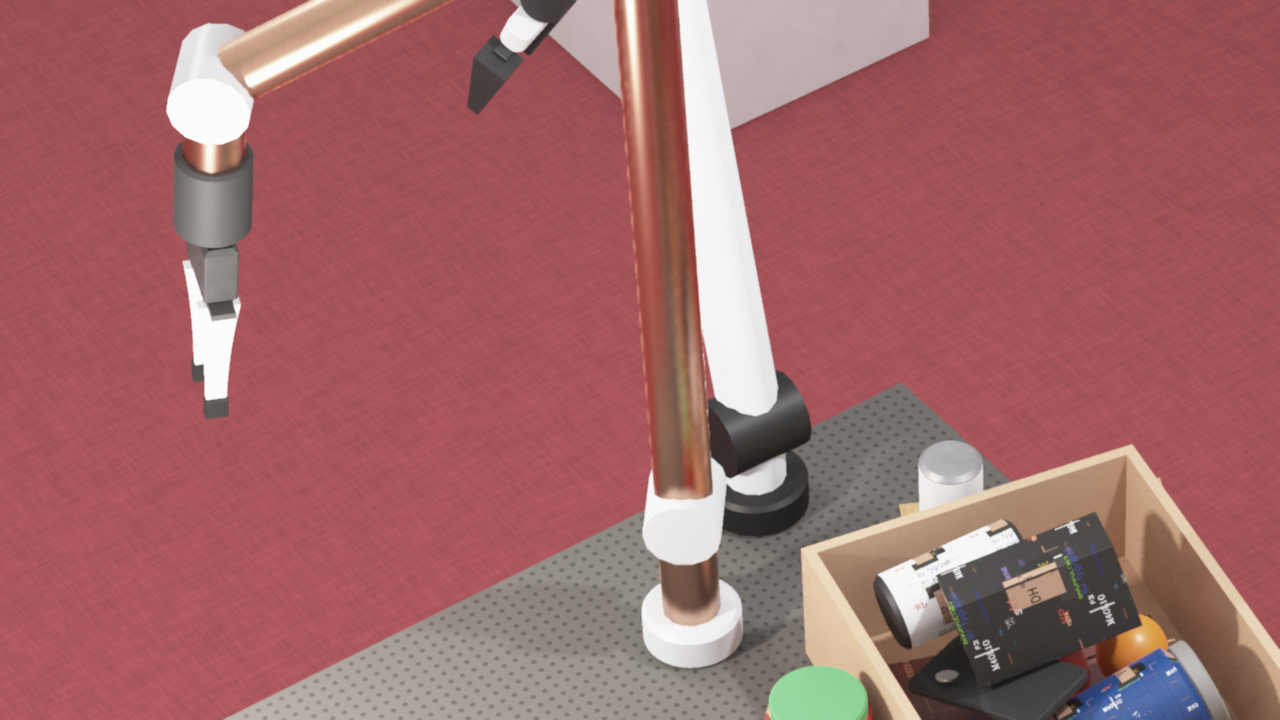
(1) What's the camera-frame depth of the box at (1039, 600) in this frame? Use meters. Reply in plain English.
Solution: I'd say 3.87 m.
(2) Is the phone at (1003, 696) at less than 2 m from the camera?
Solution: no
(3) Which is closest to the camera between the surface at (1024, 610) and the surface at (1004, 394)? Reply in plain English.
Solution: The surface at (1024, 610) is in front.
